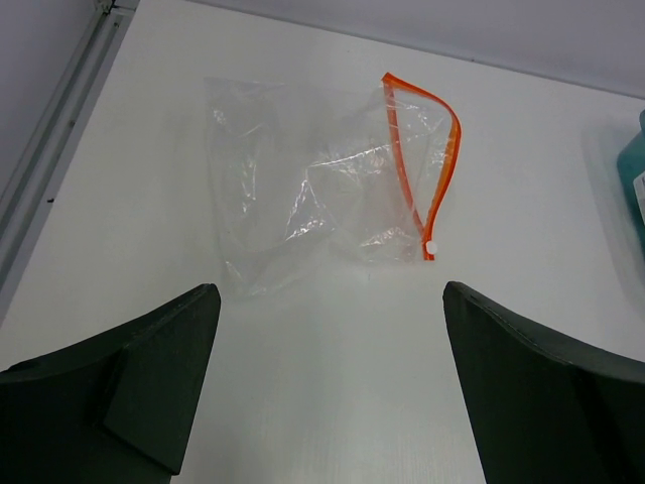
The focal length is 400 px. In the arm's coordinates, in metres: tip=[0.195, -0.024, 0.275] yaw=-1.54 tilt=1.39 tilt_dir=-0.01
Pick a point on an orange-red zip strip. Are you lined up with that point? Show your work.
Orange-red zip strip: pixel (393, 83)
Where the gripper would land, going straight down: (274, 395)
Offset right in the picture ≈ 0.102 m
Offset up in the picture ≈ 0.315 m
Picture right, in the arm's axes = (cos(yaw), sin(yaw)) = (cos(-1.54), sin(-1.54)) = (0.031, -1.000)
Picture up, in the arm's axes = (-sin(yaw), cos(yaw)) = (1.000, 0.031)
Move = offset right * picture right + offset up * picture up = 0.102 * (0.031, -1.000) + 0.315 * (1.000, 0.031) = (0.318, -0.092) m
Target = tip + move = (0.195, -0.024) + (0.318, -0.092) = (0.513, -0.116) m
Distance to move = sqrt(0.318^2 + (-0.092)^2) = 0.331 m
Lined up (within 0.02 m)? 0.331 >= 0.02, so no
